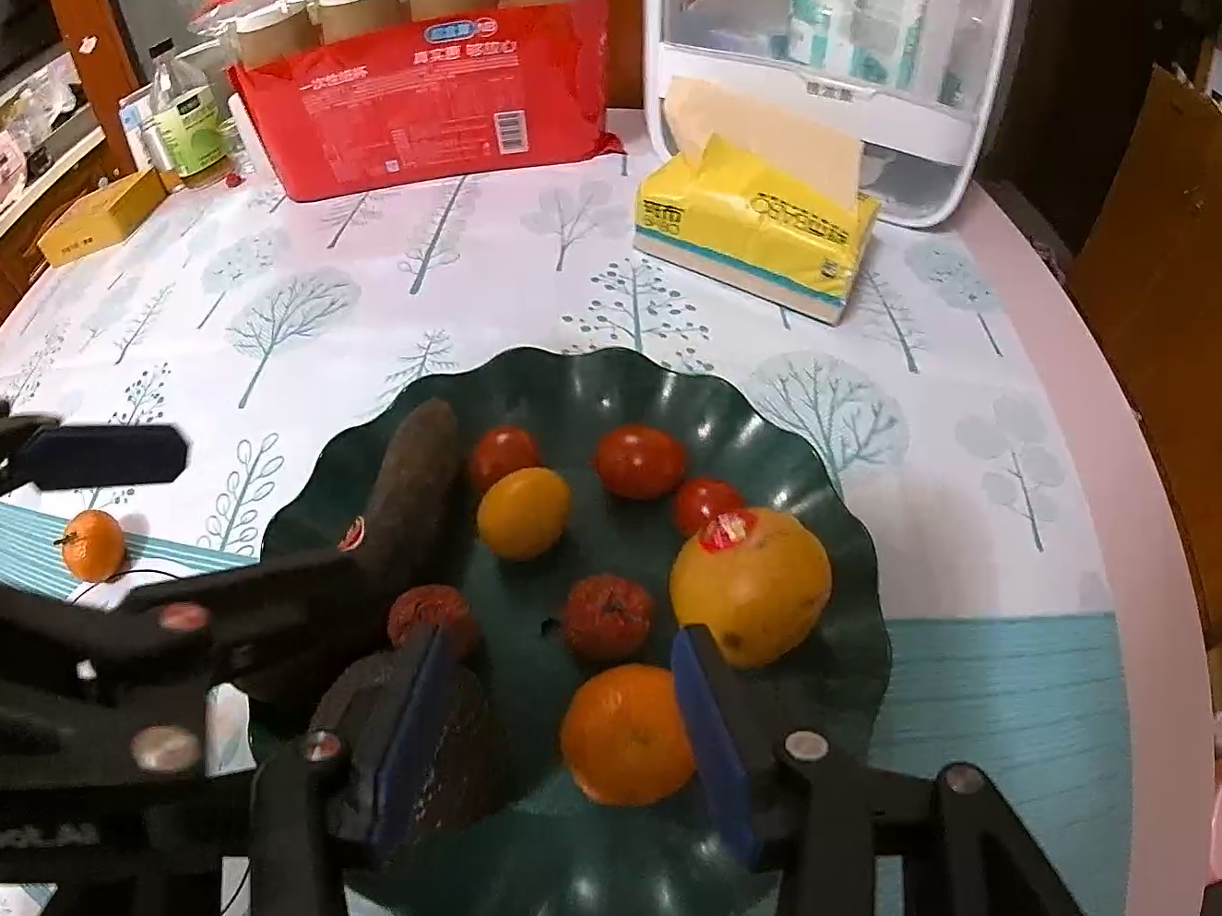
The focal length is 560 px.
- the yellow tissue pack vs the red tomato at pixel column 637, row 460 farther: the yellow tissue pack
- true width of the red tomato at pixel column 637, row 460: 0.035 meters
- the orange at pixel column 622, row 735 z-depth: 0.151 meters
